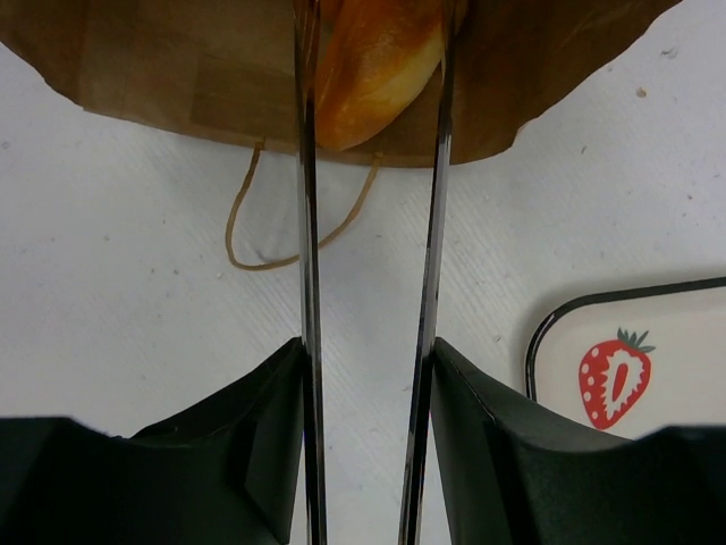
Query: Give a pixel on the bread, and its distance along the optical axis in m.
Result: (374, 68), 0.215 metres
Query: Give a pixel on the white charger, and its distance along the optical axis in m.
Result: I can't see the white charger here.
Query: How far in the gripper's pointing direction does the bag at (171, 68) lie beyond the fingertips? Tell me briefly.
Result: Something like 0.183 metres.
